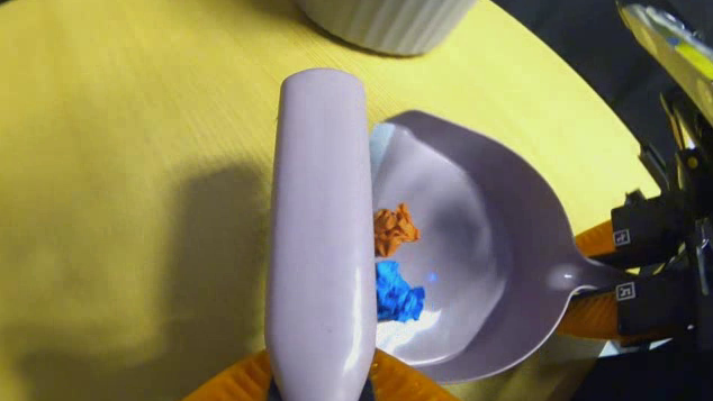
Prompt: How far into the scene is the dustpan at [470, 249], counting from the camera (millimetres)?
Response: Maybe 260 millimetres.

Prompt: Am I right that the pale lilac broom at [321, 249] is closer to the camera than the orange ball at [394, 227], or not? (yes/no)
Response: yes

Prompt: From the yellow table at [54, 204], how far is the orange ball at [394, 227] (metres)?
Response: Looks like 0.234 metres.

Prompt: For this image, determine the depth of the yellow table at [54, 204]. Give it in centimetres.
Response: Looks like 17.8 centimetres.

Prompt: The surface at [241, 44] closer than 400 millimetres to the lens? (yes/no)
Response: yes

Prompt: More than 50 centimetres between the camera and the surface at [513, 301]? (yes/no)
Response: no

